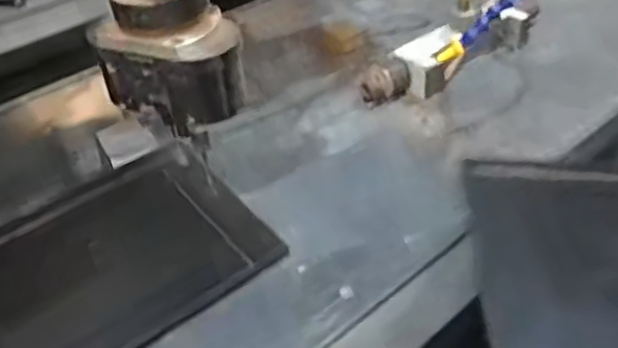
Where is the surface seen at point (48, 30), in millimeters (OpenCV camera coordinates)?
(-333, -185, 807)

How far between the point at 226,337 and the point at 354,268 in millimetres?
127

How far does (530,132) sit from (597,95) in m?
0.10

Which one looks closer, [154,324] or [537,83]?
[154,324]

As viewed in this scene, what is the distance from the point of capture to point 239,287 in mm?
592

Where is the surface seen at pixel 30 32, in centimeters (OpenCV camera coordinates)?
(-35.0, -18.0, 79.5)

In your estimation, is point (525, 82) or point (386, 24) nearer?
point (525, 82)

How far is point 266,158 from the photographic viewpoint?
0.73 m

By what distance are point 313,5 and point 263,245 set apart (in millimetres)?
487

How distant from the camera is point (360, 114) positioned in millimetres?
758

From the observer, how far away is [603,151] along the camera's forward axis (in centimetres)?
97.1

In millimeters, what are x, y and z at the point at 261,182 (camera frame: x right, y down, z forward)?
(-52, 7, 710)

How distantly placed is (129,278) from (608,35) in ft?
2.24

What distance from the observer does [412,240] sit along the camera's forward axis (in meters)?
0.61

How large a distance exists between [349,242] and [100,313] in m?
0.23

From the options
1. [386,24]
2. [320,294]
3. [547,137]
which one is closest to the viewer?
[320,294]

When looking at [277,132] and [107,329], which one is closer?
[107,329]

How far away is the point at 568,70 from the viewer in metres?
0.80

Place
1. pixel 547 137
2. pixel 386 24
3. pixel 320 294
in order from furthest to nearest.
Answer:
pixel 386 24 > pixel 547 137 > pixel 320 294

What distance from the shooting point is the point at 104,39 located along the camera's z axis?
55.2 centimetres

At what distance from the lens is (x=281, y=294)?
0.58m

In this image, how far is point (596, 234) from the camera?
1.634ft

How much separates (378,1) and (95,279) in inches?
23.75
